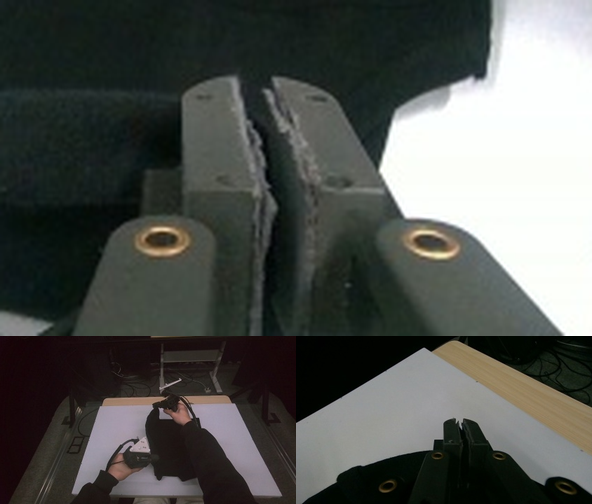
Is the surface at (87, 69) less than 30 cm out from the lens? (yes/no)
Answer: Yes
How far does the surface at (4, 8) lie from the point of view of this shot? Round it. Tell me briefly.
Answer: 23 cm or so.
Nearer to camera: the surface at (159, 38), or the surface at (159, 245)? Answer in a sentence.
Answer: The surface at (159, 245) is in front.
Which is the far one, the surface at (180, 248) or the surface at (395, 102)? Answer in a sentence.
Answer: The surface at (395, 102) sits farther back.
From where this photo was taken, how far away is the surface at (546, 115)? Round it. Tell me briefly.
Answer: Depth: 24 cm.
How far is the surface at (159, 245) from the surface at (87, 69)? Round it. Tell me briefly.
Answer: Close to 16 cm.
